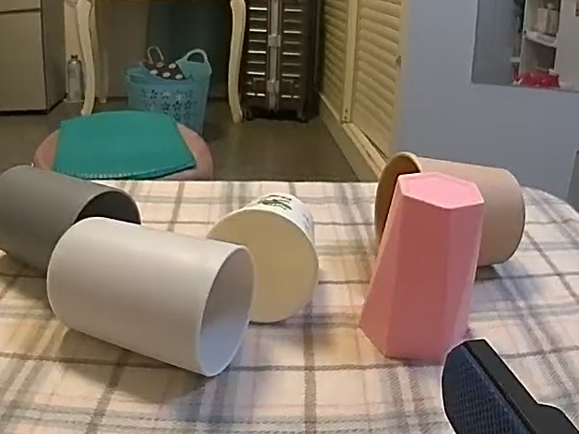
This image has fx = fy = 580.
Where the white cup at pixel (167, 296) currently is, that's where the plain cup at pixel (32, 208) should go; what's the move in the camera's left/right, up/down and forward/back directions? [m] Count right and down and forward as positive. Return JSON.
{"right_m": 0.096, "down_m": 0.038, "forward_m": -0.093}
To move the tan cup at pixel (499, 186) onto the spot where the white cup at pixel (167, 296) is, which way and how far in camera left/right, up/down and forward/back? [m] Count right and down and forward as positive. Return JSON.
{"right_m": -0.224, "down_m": 0.052, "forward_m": -0.093}
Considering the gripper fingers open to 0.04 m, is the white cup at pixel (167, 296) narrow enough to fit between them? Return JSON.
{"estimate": false}
